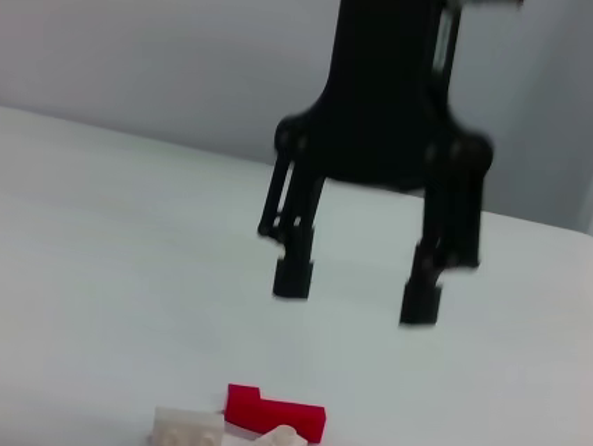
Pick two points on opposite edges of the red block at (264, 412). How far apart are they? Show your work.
True size ≈ 4.7 cm
Opposite edges: (226, 401), (323, 429)
Apparent size = √((323 − 226)² + (429 − 401)²) = 101 px
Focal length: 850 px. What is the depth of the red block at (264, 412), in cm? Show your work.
Distance from the camera = focal length × true size / apparent size = 850 × 4.7 / 101 = 39.6 cm
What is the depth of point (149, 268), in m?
0.552
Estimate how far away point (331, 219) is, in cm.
68.5
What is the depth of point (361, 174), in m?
0.305
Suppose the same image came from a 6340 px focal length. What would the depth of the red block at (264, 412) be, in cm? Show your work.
Distance from the camera = focal length × true size / apparent size = 6340 × 4.7 / 101 = 295.0 cm
